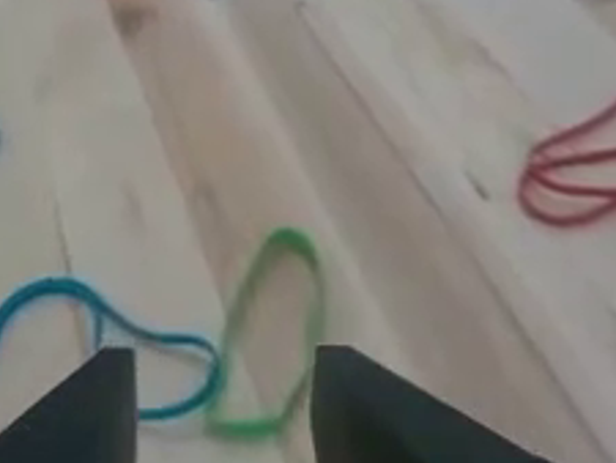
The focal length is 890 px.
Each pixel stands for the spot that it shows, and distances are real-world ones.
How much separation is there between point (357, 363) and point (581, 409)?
0.542 ft

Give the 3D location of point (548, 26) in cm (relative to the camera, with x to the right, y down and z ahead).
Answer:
(9.2, -8.1, 37.1)

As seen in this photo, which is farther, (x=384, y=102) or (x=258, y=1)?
(x=258, y=1)

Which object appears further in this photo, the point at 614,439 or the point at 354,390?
the point at 614,439

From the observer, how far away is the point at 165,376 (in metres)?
0.26

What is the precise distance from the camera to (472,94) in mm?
345

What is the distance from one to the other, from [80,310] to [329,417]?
0.650 feet

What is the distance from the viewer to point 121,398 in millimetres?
88

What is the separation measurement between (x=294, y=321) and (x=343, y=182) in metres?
0.06

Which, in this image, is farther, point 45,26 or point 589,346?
point 45,26

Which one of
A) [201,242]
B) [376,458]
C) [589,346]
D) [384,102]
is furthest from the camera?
[384,102]

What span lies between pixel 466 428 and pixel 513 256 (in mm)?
210

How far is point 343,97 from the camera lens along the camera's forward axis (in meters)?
0.35

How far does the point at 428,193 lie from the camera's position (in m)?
0.31

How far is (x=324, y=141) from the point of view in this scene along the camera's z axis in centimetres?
33.2

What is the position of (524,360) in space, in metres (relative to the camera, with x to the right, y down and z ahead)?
(0.059, 0.036, 0.264)

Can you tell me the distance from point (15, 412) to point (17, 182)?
104 millimetres

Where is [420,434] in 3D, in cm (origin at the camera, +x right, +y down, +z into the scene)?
(1.0, 1.8, 8.3)

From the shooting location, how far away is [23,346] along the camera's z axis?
0.27 meters

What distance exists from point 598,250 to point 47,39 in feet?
0.81

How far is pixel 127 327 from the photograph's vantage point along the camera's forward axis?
10.87 inches

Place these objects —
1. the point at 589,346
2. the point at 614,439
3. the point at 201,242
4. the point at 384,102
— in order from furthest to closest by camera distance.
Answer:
1. the point at 384,102
2. the point at 201,242
3. the point at 589,346
4. the point at 614,439

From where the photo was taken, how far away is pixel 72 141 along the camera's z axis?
13.47 inches
